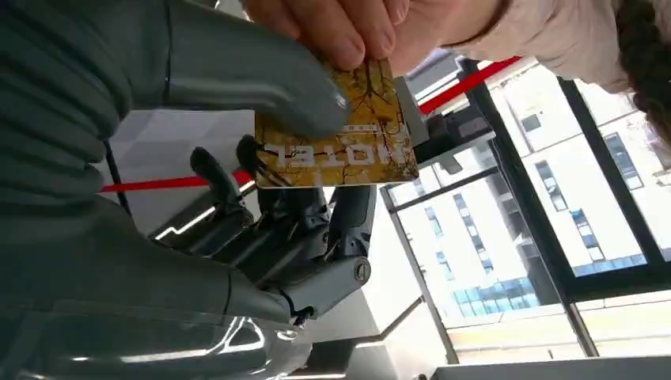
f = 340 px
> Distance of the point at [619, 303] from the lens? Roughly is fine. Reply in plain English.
The point at [619, 303] appears at a camera distance of 2.8 m.
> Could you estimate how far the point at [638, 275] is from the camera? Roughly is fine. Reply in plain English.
The range from the camera to the point at [638, 275] is 2.6 m.
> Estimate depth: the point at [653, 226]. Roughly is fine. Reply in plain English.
The distance between the lens and the point at [653, 226] is 2.6 m.
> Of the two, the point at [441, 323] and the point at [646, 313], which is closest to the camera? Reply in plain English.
The point at [441, 323] and the point at [646, 313] differ in depth, and the closer of them is the point at [646, 313].
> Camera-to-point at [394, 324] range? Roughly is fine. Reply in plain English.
By my estimate, the point at [394, 324] is 3.1 m from the camera.
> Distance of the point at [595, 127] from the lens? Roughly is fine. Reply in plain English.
The z-distance from the camera to the point at [595, 127] is 2.7 m.
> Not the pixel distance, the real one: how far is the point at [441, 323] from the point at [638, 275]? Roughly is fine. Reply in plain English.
The distance from the point at [441, 323] to the point at [638, 275] is 1.7 m.
